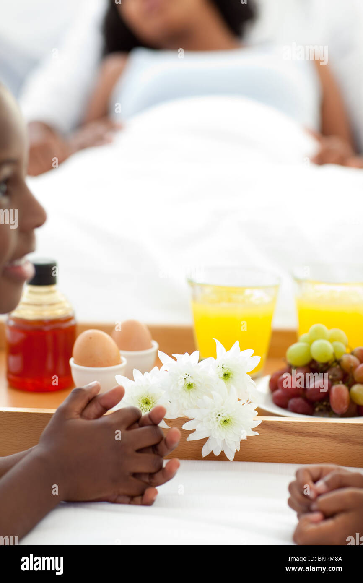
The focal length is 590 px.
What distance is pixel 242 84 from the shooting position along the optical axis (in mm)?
1987

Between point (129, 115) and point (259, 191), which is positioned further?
point (129, 115)

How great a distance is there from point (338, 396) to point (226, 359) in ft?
0.53

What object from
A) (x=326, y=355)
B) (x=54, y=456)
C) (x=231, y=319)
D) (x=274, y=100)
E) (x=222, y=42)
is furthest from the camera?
(x=222, y=42)

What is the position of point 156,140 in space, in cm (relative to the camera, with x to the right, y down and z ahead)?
(-6, -39, 152)

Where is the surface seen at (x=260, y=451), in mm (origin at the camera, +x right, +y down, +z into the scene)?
(89, 179, 661)

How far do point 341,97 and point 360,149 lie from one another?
0.73ft

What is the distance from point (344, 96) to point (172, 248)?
145cm

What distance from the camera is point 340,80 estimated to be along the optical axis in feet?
7.57

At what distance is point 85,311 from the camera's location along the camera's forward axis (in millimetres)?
1086

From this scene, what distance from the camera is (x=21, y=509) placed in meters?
0.53

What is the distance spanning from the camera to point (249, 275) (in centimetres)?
97

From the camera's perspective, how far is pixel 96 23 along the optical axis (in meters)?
2.41

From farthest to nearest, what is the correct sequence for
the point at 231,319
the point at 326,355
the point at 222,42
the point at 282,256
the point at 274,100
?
the point at 222,42, the point at 274,100, the point at 282,256, the point at 231,319, the point at 326,355

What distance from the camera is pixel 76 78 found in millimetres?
2305

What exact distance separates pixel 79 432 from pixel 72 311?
0.33 meters

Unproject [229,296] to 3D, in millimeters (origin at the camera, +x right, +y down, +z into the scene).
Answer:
(73, 8, 900)

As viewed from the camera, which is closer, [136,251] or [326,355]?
[326,355]

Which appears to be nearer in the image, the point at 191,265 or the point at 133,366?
the point at 133,366

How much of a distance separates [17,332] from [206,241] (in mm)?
435

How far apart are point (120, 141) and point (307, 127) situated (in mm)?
724

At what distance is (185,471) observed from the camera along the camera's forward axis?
0.64m

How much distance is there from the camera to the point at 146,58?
2.23 metres
